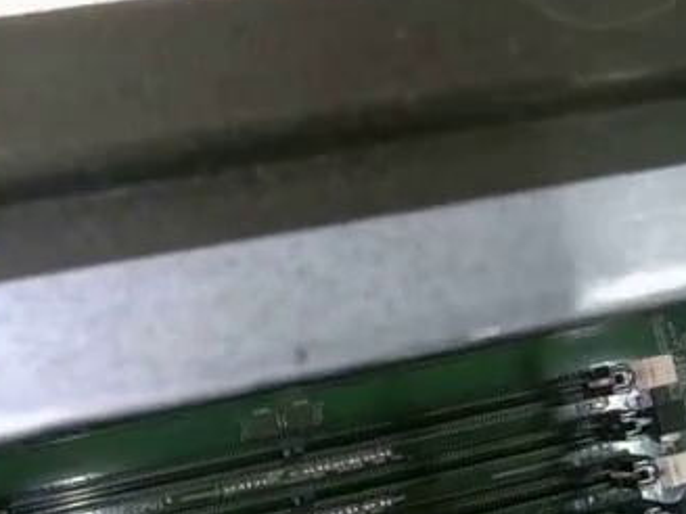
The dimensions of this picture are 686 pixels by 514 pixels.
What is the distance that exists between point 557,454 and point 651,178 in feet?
0.511

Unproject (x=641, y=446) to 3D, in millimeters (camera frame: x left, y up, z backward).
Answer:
(-66, -42, -177)

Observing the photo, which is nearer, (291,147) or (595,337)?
(291,147)

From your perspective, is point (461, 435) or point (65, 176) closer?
point (65, 176)

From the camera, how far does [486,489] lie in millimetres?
182

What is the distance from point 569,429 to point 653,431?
0.062 feet

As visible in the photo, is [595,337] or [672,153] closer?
[672,153]

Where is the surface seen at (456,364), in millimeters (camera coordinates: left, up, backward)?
(-26, -25, -189)

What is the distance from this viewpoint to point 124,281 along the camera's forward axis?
0.038 metres

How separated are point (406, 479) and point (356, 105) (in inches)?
6.09

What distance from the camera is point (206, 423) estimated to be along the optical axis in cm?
18.4

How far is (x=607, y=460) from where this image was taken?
183 mm

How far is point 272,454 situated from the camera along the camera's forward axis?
0.183 m

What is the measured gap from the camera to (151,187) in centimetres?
3.9

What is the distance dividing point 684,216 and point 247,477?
0.155 metres

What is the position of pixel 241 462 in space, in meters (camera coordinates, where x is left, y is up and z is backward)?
(0.022, -0.045, -0.182)

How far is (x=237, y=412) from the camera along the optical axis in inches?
7.27

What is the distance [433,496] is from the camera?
18.2 cm

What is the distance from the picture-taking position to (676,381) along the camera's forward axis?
174 millimetres
